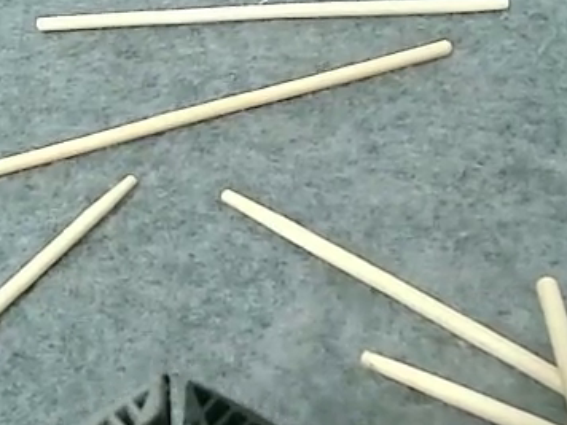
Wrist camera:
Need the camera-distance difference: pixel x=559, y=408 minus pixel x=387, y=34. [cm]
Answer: -5.6 centimeters
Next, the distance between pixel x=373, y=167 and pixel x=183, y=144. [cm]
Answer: 5.1 centimeters
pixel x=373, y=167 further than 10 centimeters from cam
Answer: yes
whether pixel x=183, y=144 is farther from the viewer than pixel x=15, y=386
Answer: yes
